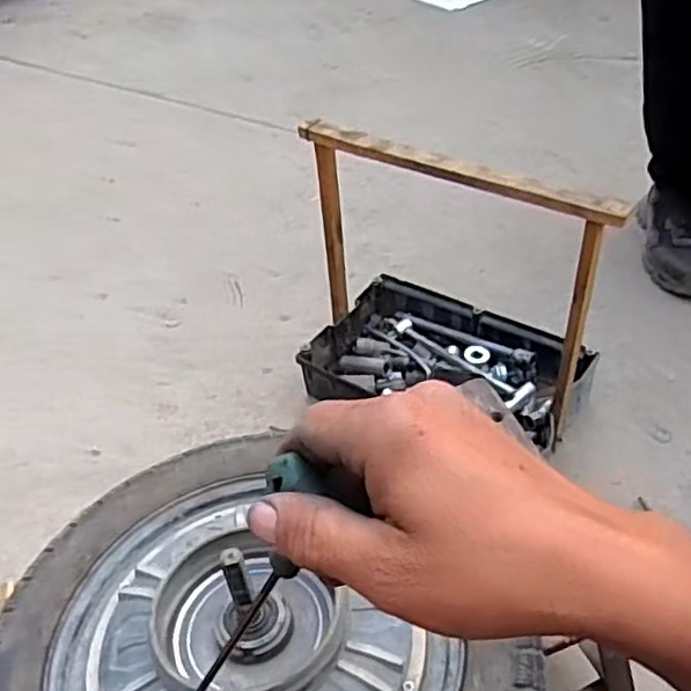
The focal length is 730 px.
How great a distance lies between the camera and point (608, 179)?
131.1 centimetres

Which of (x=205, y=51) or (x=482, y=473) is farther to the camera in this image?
(x=205, y=51)

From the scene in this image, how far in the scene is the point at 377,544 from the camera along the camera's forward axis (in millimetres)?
243

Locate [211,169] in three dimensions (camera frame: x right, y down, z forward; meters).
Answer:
(-0.264, -0.347, 1.489)

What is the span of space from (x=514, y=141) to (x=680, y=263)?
0.48 meters

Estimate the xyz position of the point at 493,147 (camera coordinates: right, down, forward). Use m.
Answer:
(0.294, -0.391, 1.460)

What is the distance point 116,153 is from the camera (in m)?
1.58

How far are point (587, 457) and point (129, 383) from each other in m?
0.65

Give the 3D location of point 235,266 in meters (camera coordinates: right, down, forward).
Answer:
(-0.185, -0.132, 1.263)

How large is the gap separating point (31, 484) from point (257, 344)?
1.195ft

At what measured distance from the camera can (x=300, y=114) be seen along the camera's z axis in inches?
63.50

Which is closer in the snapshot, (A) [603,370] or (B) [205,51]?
(A) [603,370]

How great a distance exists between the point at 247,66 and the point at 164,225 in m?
0.62

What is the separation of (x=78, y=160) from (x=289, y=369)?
806 millimetres

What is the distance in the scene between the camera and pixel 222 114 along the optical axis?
1666 millimetres

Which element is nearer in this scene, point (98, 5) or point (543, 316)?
point (543, 316)

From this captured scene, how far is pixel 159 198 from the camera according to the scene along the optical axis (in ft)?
4.69

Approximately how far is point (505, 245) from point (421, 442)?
3.500 feet

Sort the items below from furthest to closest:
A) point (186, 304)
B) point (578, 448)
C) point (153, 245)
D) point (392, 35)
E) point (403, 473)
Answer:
point (392, 35) > point (153, 245) > point (186, 304) > point (578, 448) > point (403, 473)

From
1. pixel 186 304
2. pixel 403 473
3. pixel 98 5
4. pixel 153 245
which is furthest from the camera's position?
pixel 98 5

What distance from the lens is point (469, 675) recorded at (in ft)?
1.43

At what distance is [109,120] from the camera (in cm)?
168.1

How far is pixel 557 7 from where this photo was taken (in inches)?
73.09
